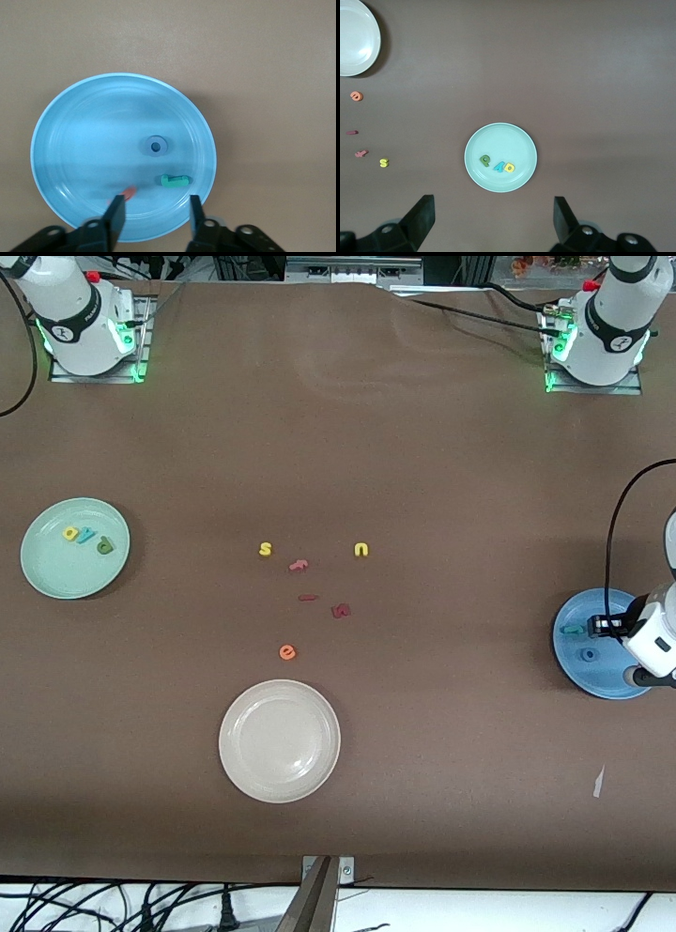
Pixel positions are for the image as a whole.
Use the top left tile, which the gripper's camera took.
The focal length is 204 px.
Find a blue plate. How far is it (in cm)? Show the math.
Position in the image: (79, 136)
Edge pixels: (35, 128), (213, 184)
Apparent size = sqrt((213 - 35)^2 + (184 - 128)^2) = 187 px
Actual size: about 19.4 cm
Depth = focal length * actual size / apparent size = 204 * 19.4 / 187 = 21.2 cm
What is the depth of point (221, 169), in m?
0.26
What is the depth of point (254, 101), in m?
0.24
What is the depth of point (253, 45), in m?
0.22
